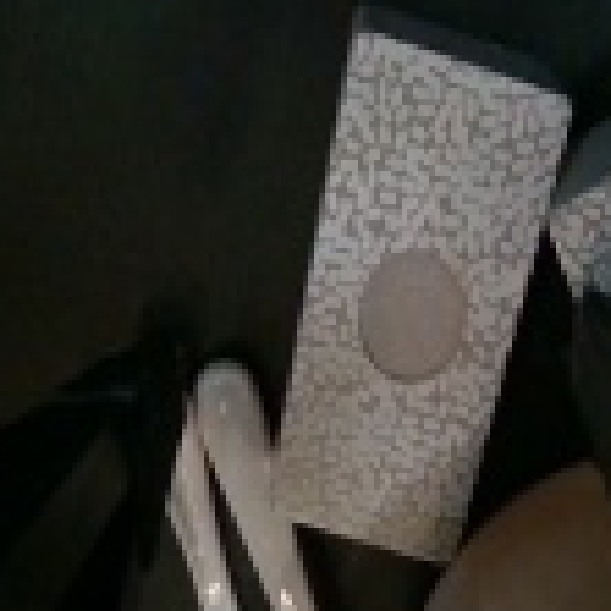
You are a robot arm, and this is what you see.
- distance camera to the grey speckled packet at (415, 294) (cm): 14.8
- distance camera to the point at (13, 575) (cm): 8.4
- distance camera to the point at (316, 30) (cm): 15.6
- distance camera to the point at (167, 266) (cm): 17.3
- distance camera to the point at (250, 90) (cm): 16.1
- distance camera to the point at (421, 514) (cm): 16.1
